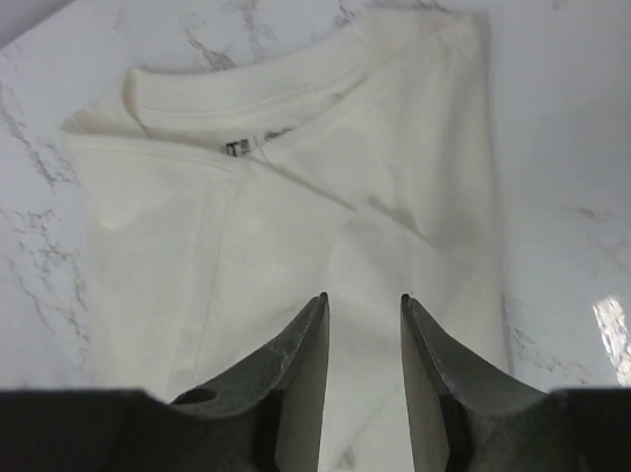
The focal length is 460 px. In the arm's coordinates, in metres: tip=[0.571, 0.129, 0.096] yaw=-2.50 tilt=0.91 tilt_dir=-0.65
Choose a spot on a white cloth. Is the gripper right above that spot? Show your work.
White cloth: pixel (356, 198)
Spot straight below the gripper: (416, 287)
Offset right in the picture: about -0.030 m
Offset up in the picture: about 0.045 m
Picture right, in the arm's axes = (cos(yaw), sin(yaw)) = (cos(-2.50), sin(-2.50)) = (-0.801, -0.598)
Picture up, in the arm's axes = (-sin(yaw), cos(yaw)) = (0.598, -0.801)
Move = offset right * picture right + offset up * picture up = -0.030 * (-0.801, -0.598) + 0.045 * (0.598, -0.801) = (0.051, -0.018) m
Target = tip + move = (0.571, 0.129) + (0.051, -0.018) = (0.622, 0.111) m
Length of the move = sqrt(0.051^2 + (-0.018)^2) = 0.054 m
Lined up (within 0.02 m)? 0.054 >= 0.02, so no
